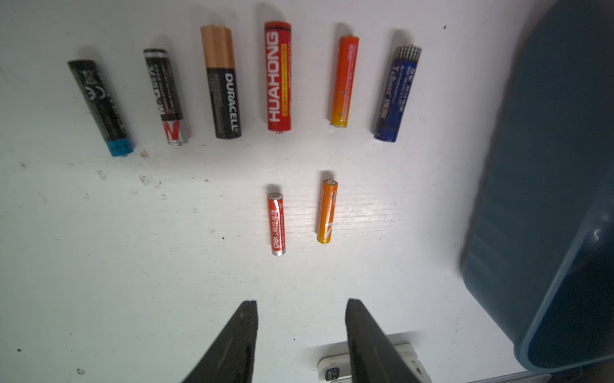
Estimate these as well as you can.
Query: Point [519, 322] is how far from the camera?
Options: 13.5 cm | 9.4 cm | 19.3 cm
Result: 13.5 cm
Query: Is distance camera to the small red battery at [277, 223] smaller than 8.5 cm?
Options: No | Yes
Result: No
Query: Pick the farther one: point [463, 74] or point [393, 254].
Options: point [463, 74] | point [393, 254]
Result: point [393, 254]
Query: Camera-to-point [216, 342] range?
Options: 7.0 cm | 4.3 cm
Result: 7.0 cm
Query: Guess how far point [455, 250] is from the lens.
Options: 18.9 cm | 26.9 cm | 13.2 cm
Result: 18.9 cm
Query: Range to point [372, 355]?
Options: 3.4 cm | 6.4 cm
Result: 6.4 cm
Query: How far is it from the small red battery at [277, 223] over to point [388, 320]?
Options: 15.8 cm | 9.1 cm | 5.2 cm
Result: 15.8 cm
Query: Estimate, in the real 3D scene, the distance from point [463, 74] to point [372, 355].
Options: 15.2 cm | 7.6 cm | 3.8 cm
Result: 15.2 cm
